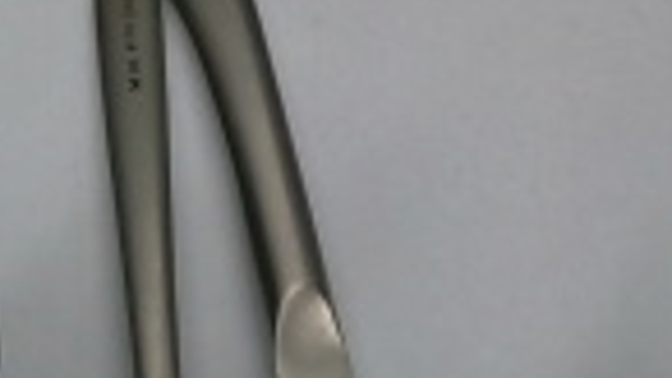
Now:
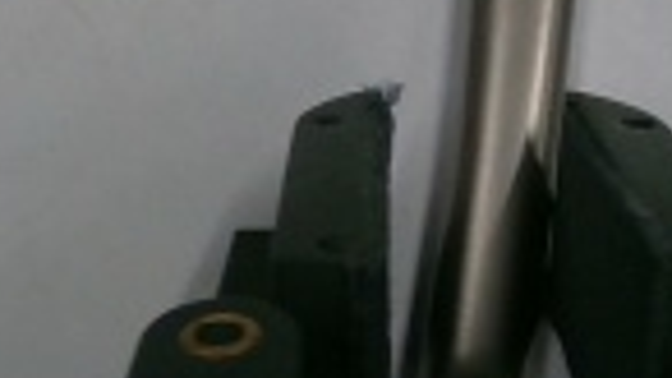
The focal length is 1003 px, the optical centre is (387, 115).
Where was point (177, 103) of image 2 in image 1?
[420, 92]
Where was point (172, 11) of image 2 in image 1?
[424, 49]
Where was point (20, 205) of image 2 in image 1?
[320, 118]
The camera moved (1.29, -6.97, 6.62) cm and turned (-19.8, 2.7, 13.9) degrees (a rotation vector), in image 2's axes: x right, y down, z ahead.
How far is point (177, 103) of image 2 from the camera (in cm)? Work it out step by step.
Match in image 1: (420, 92)
Lens distortion: small
Corrected for the turn = (420, 92) rotated by (19.8, -2.7, -13.9) degrees = (322, -271)
Shift in y = -271 - 103 = -374 px
Pixels from centre = -271 - 115 = -386 px
Depth = (focal length · move down - pixels from centre · move ahead) / shift = (1003 · (-6.97) - (-386) · 6.62) / (-374) = (-6990.91 - (-2555.32)) / (-374) = -4435.59 / (-374) = 11.9 cm
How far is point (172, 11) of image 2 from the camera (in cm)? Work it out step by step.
Match in image 1: (424, 49)
Lens distortion: small
Corrected for the turn = (424, 49) rotated by (19.8, -2.7, -13.9) degrees = (315, -321)
Shift in y = -321 - 11 = -332 px
Pixels from centre = -321 - 115 = -436 px
Depth = (focal length · move down - pixels from centre · move ahead) / shift = (1003 · (-6.97) - (-436) · 6.62) / (-332) = (-6990.91 - (-2886.32)) / (-332) = -4104.59 / (-332) = 12.4 cm
